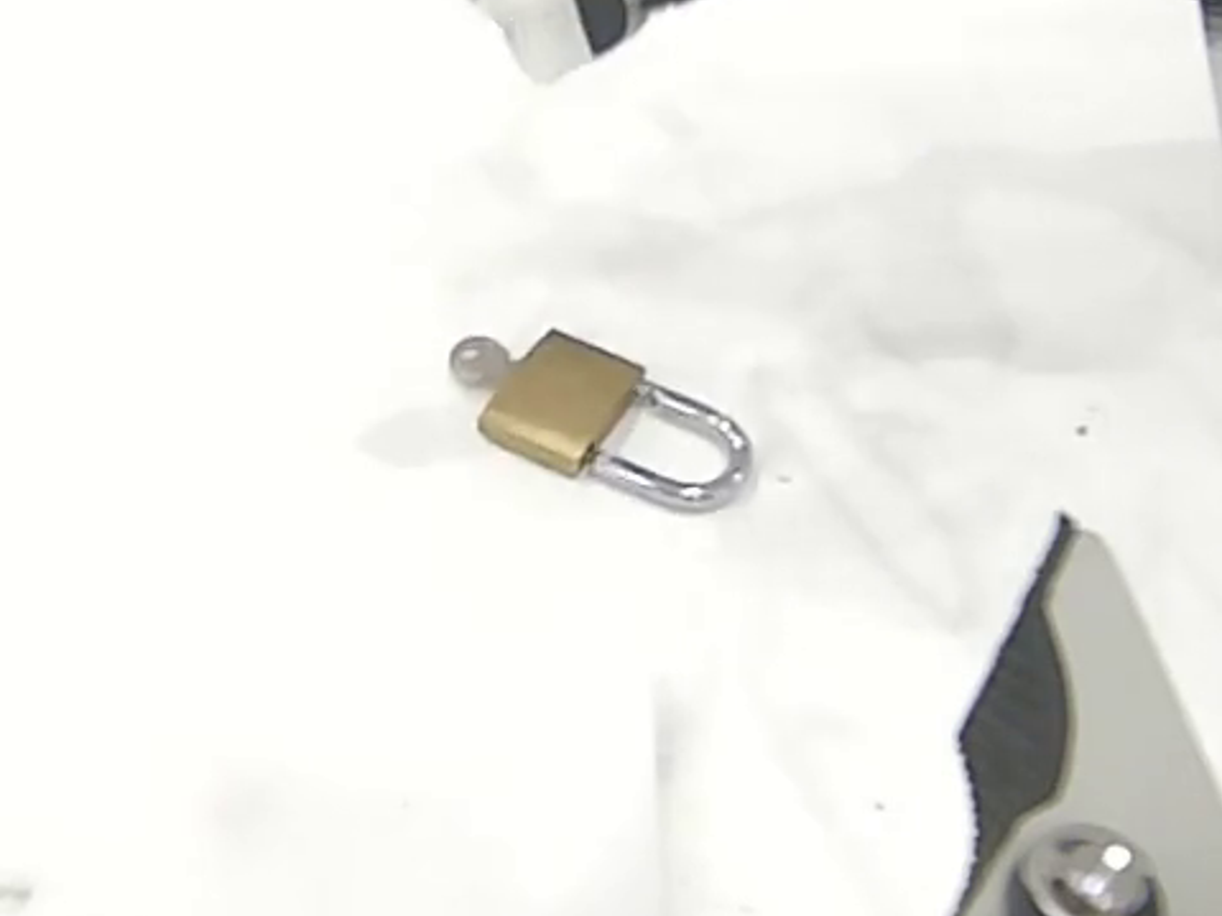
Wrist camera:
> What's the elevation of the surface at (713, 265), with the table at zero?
0.000 metres
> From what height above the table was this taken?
0.269 metres
